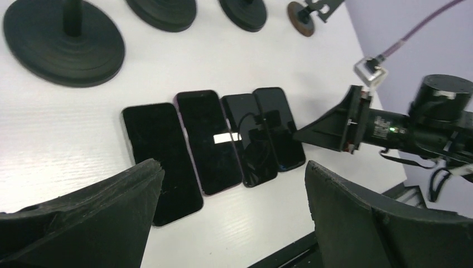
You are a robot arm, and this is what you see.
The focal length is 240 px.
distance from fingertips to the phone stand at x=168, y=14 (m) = 0.298
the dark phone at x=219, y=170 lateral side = left
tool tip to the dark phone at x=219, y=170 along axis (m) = 0.094
